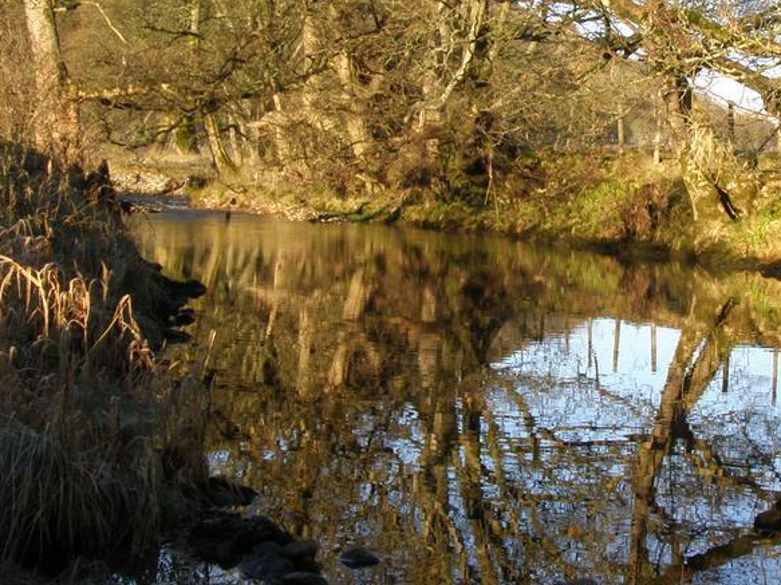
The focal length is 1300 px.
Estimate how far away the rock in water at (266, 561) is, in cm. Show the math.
Edge pixels: (245, 577), (281, 545)
Real size ≈ 19.6 cm
Apparent size = √((281 − 245)² + (577 − 545)²) = 48 px
Depth = focal length × real size / apparent size = 1300 × 19.6 / 48 = 530.8 cm
